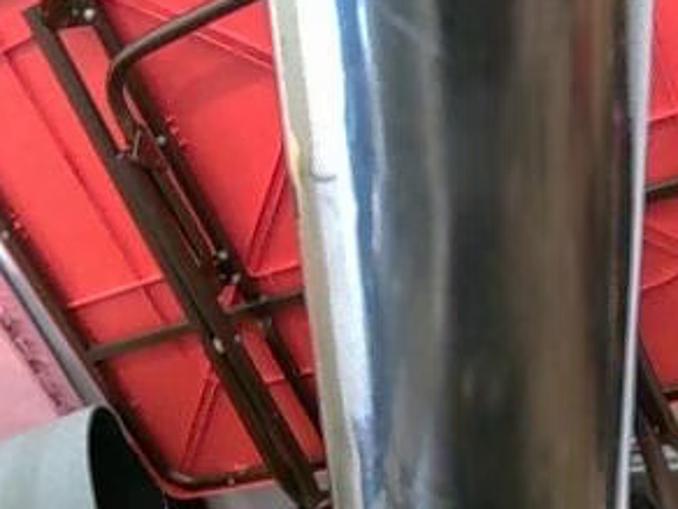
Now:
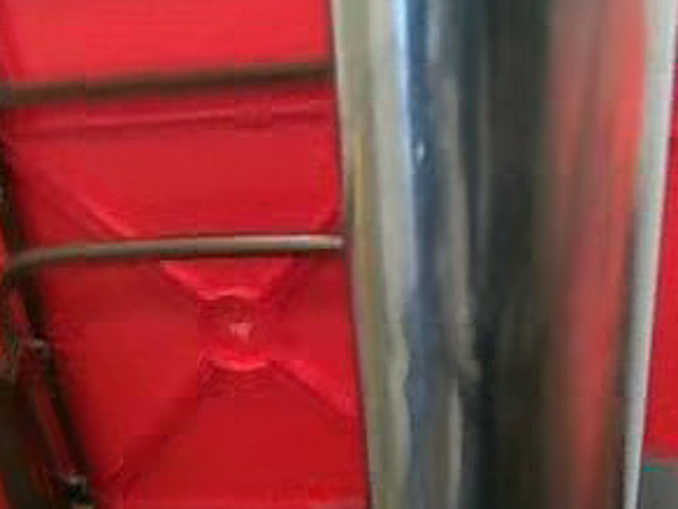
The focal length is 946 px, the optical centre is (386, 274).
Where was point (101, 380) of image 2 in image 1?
[217, 161]
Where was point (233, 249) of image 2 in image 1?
out of view
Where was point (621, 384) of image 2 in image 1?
on the gripper
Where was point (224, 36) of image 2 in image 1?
out of view
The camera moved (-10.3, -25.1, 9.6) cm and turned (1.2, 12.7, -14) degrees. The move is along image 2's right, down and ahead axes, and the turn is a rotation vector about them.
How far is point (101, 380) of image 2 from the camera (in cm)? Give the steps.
Same point in image 1: (217, 161)
Lens distortion: small
Without the rotation = (217, 161) rotated by (-1.2, -12.7, 14) degrees = (24, 108)
Parallax in y = 108 - 380 = -272 px
Pixels from centre = 108 - 274 = -166 px
Depth = (focal length × move down - pixels from centre × move ahead) / parallax = (946 × (-25.1) - (-166) × 9.6) / (-272) = (-23744.6 - (-1593.6)) / (-272) = -22151 / (-272) = 81.4 cm
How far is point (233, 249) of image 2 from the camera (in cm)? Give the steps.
Same point in image 1: out of view, so can't triangulate
Estimated depth ≈ 72.0 cm
